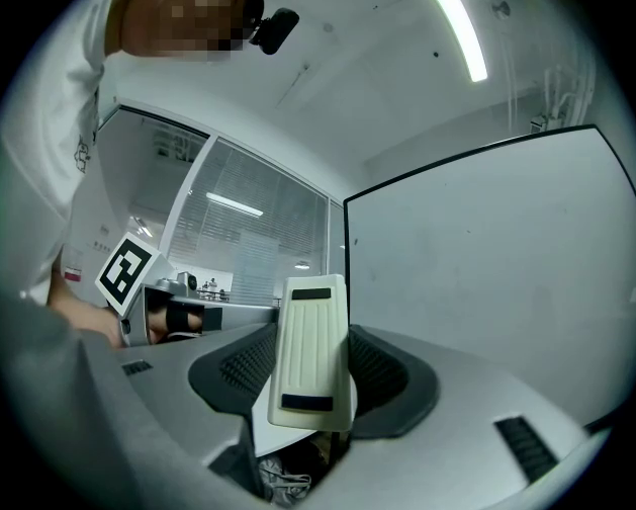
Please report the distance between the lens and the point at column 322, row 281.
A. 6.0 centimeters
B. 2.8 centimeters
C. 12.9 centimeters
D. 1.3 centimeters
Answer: C
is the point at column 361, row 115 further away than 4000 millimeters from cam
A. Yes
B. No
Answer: B
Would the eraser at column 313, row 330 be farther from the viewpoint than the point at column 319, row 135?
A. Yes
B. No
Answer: B
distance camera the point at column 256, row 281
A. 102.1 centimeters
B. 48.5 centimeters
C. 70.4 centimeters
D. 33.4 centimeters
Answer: A
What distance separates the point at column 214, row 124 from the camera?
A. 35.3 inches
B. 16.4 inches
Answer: A
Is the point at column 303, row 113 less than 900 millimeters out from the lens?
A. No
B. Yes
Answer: A
